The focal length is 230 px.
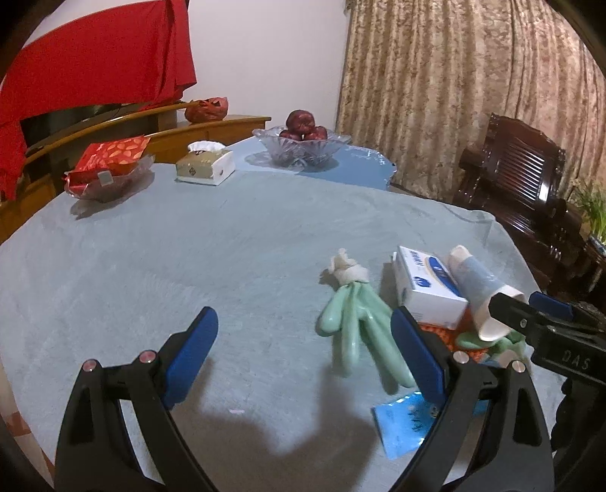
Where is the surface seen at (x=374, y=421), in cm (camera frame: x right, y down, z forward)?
(5.0, 12.4, 12.8)

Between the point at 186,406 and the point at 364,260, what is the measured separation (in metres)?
0.245

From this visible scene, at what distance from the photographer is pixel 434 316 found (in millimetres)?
165

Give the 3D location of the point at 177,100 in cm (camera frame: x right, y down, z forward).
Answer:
(-65.1, -76.1, 88.4)

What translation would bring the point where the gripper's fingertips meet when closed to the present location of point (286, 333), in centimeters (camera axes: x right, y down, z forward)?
(-1.6, 3.9, 6.1)

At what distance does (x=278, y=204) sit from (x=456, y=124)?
78.88 inches

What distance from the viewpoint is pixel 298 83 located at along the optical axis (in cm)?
171.9

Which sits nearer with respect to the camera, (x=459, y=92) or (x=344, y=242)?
(x=344, y=242)

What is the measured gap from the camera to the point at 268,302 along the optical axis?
0.718 feet

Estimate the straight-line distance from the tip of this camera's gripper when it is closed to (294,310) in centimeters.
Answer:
8.6

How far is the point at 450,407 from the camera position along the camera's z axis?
0.046m

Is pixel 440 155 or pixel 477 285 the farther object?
pixel 440 155

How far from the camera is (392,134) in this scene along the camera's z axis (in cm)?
193.8

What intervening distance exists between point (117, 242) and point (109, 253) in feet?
0.093

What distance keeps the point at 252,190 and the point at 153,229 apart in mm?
200

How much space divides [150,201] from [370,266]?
422 millimetres

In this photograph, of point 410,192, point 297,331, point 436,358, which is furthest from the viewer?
point 410,192

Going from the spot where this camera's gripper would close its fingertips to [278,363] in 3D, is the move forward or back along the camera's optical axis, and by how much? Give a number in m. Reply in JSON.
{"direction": "forward", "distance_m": 0.036}

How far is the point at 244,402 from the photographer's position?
0.450 feet

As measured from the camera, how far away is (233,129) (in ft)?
3.796

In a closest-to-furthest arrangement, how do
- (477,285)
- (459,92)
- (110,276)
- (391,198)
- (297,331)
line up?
1. (477,285)
2. (297,331)
3. (110,276)
4. (391,198)
5. (459,92)

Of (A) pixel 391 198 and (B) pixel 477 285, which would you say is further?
(A) pixel 391 198

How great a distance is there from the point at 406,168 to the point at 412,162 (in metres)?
0.091

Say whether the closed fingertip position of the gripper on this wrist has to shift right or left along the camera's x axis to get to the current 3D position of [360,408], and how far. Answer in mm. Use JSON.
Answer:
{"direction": "right", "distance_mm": 41}

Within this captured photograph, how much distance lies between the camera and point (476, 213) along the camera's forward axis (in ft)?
1.284

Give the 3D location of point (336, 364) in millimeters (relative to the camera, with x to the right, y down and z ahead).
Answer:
(25, 93, 169)

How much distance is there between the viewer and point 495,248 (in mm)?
307
